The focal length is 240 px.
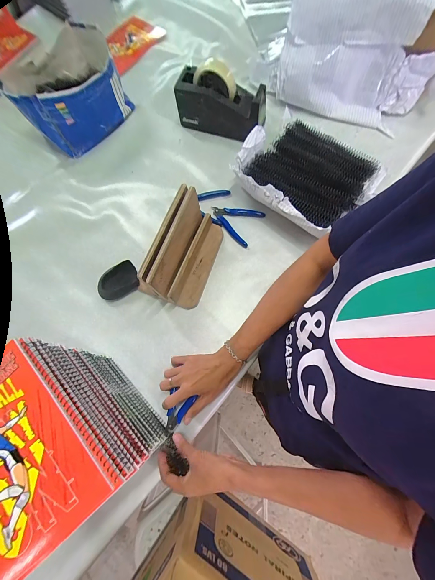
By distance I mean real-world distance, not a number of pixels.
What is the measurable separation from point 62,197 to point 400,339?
2.203ft

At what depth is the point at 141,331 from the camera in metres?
0.50

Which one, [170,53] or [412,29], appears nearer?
[412,29]

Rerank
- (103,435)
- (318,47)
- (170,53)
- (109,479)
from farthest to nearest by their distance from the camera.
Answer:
(170,53) > (318,47) > (103,435) > (109,479)

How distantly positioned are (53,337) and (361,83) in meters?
0.85

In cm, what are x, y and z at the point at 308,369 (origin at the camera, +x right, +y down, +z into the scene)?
(11.2, 9.9, 29.8)

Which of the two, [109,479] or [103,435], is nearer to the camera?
[109,479]

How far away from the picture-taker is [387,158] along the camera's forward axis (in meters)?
0.56

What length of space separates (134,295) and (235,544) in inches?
20.82

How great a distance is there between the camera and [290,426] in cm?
34.8

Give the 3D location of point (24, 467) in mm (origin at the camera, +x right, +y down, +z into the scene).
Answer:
(-198, 183, 238)

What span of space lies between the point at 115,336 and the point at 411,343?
0.48 metres

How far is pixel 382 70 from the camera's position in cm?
54.0

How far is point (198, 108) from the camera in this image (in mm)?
575

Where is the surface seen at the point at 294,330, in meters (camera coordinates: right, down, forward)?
(0.113, 0.061, 0.358)

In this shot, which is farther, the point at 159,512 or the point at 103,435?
the point at 159,512

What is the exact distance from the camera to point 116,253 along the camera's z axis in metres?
0.55

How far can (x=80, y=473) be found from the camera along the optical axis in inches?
9.23

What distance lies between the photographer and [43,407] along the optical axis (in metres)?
0.25

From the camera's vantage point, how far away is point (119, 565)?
0.98 m

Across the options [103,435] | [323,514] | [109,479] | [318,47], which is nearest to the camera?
[109,479]

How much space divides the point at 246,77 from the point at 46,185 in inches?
22.70

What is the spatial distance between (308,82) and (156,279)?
0.56 m
